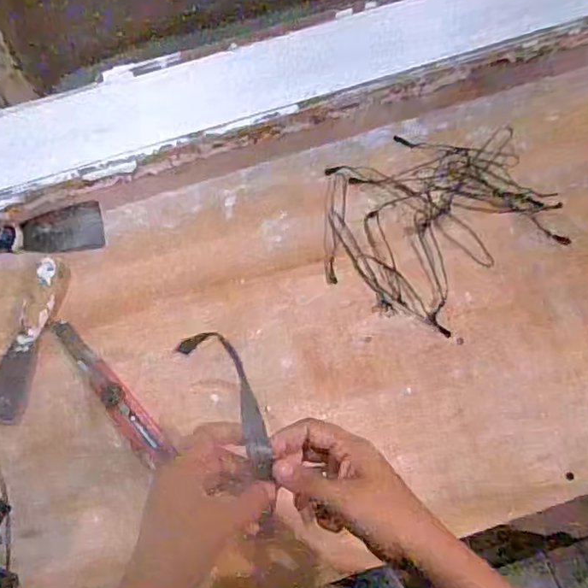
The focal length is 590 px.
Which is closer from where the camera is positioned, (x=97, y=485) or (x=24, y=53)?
(x=97, y=485)

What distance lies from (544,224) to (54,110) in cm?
54.1

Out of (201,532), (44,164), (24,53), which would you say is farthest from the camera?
(24,53)

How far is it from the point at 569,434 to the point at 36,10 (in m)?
1.483

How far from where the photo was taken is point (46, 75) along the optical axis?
5.057 ft

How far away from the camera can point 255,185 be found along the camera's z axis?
673mm

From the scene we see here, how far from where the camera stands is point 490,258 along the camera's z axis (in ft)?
2.106

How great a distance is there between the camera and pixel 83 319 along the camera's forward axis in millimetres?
585

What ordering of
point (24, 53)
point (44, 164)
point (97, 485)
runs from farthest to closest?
point (24, 53)
point (44, 164)
point (97, 485)

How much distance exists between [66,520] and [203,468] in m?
0.203

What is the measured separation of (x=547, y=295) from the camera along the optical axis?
630 millimetres

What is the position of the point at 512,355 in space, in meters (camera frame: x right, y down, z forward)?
(0.211, 0.065, 0.600)

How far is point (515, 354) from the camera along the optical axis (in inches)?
23.68

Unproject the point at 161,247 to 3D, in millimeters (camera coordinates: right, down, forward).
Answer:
(-145, -45, 632)

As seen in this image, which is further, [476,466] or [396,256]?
[396,256]

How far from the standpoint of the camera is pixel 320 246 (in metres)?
0.641

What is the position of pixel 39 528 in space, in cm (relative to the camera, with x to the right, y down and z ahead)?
(-23.1, 21.4, 49.5)

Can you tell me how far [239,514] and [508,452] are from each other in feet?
0.970

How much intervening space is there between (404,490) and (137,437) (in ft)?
0.874

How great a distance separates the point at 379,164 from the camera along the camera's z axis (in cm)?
68.5

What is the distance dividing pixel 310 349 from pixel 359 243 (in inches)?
5.11

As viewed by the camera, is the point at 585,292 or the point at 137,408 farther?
the point at 585,292

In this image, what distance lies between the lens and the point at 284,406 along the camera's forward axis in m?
0.567
